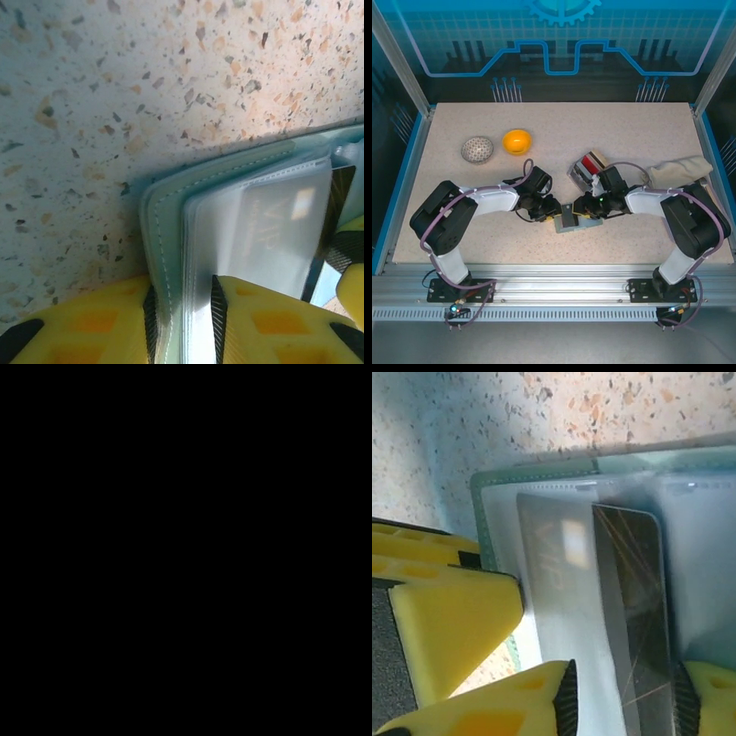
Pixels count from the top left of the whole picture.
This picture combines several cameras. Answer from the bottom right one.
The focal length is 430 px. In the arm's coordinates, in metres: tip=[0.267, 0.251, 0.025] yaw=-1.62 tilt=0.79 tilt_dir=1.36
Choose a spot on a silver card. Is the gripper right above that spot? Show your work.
Silver card: at (556, 572)
Where the gripper would land: (658, 659)
Error right in the picture ~ -0.039 m
Error up in the picture ~ 0.008 m
Picture right, in the arm's axes = (cos(yaw), sin(yaw)) = (cos(-1.62), sin(-1.62)) = (-0.049, -0.999)
Picture up, in the arm's axes = (-sin(yaw), cos(yaw)) = (0.999, -0.049)
Move = error right * picture right + error up * picture up = -0.039 * (-0.049, -0.999) + 0.008 * (0.999, -0.049) = (0.010, 0.039) m
Target = tip + move = (0.267, 0.251) + (0.010, 0.039) = (0.277, 0.290) m
Length of the move = sqrt(0.010**2 + 0.039**2) = 0.040 m
Lined up (within 0.02 m)? 0.040 >= 0.02, so no
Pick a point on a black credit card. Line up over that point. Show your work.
Black credit card: at (633, 607)
Where the gripper would land: (658, 659)
Error right in the picture ~ -0.008 m
Error up in the picture ~ 0.011 m
Picture right, in the arm's axes = (cos(yaw), sin(yaw)) = (cos(-1.62), sin(-1.62)) = (-0.049, -0.999)
Picture up, in the arm's axes = (-sin(yaw), cos(yaw)) = (0.999, -0.049)
Move = error right * picture right + error up * picture up = -0.008 * (-0.049, -0.999) + 0.011 * (0.999, -0.049) = (0.011, 0.007) m
Target = tip + move = (0.267, 0.251) + (0.011, 0.007) = (0.278, 0.258) m
Length of the move = sqrt(0.011**2 + 0.007**2) = 0.013 m
Lined up before the move (within 0.02 m)? 0.013 < 0.02, so yes
